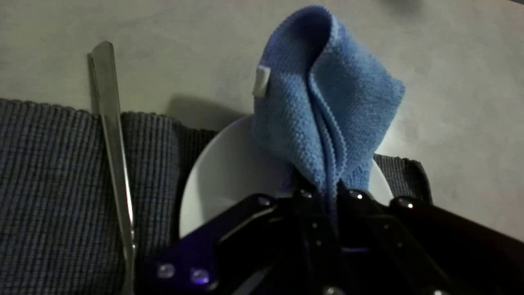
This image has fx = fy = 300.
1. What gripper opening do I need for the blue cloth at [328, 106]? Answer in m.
I'd estimate 0.079 metres.
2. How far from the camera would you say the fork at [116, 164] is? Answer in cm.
Close to 15.0 centimetres.
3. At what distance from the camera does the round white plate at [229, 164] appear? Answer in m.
Roughly 0.172 metres.
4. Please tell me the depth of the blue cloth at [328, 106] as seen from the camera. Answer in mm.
Looks like 148 millimetres.
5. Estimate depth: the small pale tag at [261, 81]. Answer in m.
The small pale tag at [261, 81] sits about 0.145 metres away.
